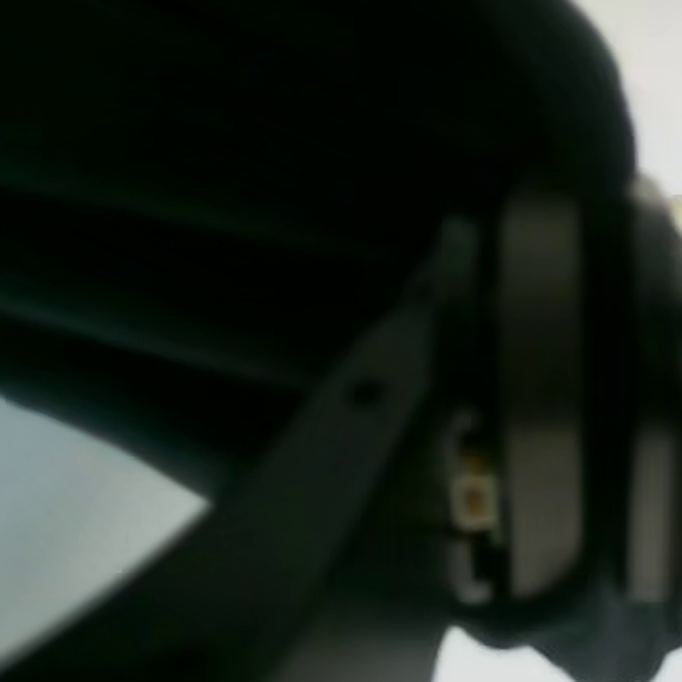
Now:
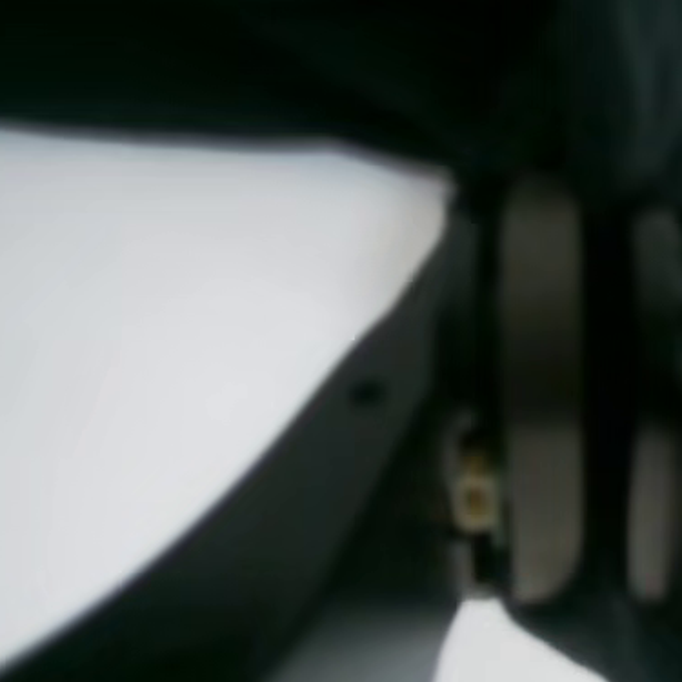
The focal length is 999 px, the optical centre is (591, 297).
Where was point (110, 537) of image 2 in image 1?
out of view
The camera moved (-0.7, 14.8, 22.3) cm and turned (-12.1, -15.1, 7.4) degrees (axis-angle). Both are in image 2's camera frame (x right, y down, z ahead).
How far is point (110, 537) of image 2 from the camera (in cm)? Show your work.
Match in image 1: out of view, so can't triangulate
Estimated depth ≈ 26.2 cm
